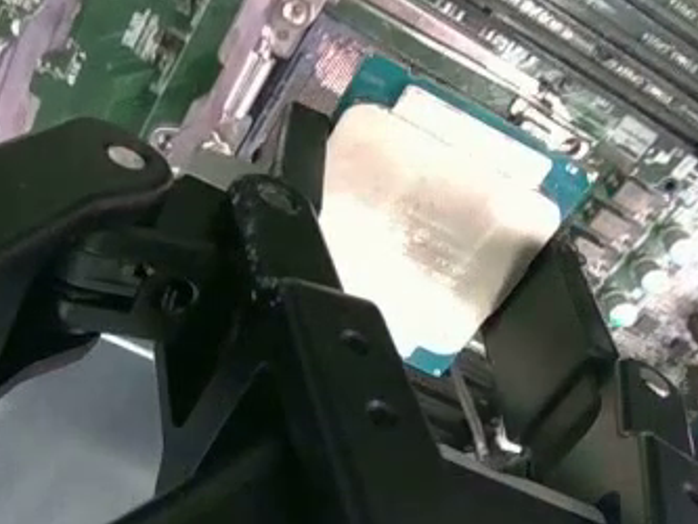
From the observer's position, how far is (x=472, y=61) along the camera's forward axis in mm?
211

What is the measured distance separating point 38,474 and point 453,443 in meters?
0.131

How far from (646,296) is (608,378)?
0.463 ft

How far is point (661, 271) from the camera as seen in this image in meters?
0.239

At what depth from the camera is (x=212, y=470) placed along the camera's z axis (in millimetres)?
76

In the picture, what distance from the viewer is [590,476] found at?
0.347ft

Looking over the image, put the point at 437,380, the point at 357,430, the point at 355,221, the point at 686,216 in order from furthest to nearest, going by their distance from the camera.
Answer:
1. the point at 437,380
2. the point at 686,216
3. the point at 355,221
4. the point at 357,430

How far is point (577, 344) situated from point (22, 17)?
0.530 feet

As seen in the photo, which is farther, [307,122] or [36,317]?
[307,122]

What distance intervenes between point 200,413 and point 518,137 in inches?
2.82

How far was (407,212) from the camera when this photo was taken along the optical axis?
0.142 m

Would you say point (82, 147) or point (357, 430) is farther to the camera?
point (82, 147)

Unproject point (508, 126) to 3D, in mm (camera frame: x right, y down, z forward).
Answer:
(27, -23, 138)

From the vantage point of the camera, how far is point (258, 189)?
11.2 cm

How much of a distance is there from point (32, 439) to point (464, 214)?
13.6cm

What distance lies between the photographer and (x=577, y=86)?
0.706 feet

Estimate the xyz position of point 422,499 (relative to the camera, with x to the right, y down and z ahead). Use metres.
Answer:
(0.006, 0.020, 0.071)

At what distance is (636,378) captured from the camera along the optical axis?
0.388ft

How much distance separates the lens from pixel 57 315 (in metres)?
0.099

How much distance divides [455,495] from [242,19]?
6.19 inches

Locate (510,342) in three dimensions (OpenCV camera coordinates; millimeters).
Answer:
(29, 14, 146)

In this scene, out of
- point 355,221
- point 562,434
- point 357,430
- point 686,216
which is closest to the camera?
point 357,430

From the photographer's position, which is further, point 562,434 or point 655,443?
point 562,434
